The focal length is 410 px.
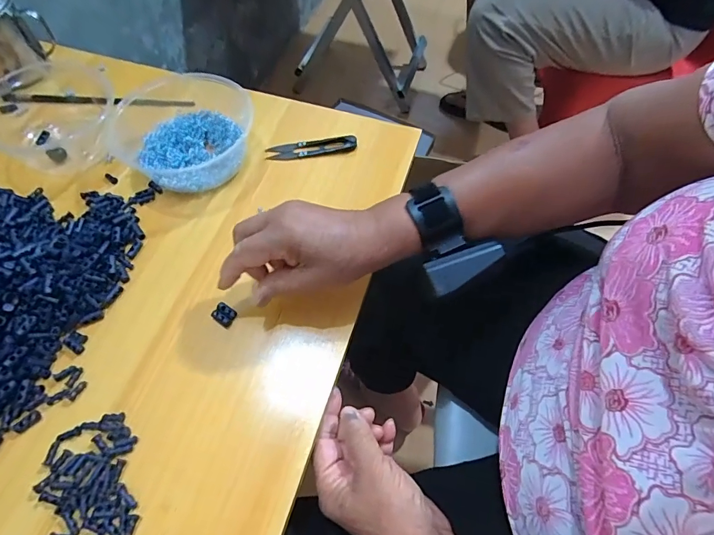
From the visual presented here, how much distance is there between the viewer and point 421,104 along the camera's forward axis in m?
1.310

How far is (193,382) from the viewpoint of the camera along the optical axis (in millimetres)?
342

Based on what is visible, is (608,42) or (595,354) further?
(608,42)

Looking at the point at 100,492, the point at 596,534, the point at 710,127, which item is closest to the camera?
the point at 596,534

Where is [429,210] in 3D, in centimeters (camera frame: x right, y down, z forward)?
(5.7, -4.5, 32.4)

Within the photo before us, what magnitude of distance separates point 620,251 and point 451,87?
4.107 feet

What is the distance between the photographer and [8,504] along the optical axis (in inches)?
11.72

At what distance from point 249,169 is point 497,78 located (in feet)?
1.909

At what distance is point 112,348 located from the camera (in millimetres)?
352

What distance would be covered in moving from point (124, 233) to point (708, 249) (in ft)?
1.463

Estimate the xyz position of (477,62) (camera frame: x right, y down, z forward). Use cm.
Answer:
(22.6, -38.5, 77.0)

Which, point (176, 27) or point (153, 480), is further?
point (176, 27)

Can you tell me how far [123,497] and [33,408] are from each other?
0.107 metres

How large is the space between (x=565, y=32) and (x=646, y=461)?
79.5 cm

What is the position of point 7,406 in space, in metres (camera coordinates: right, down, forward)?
(-0.273, 0.109, 0.321)

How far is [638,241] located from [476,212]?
121mm

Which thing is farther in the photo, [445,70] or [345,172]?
[445,70]

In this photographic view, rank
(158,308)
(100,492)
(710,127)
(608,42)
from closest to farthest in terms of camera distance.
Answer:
(710,127) < (100,492) < (158,308) < (608,42)

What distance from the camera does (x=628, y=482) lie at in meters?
0.196

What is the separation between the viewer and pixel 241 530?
0.978 ft

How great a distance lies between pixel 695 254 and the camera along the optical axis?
20.0cm

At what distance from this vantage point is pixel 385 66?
113.2cm

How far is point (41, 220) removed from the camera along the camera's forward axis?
0.409 metres
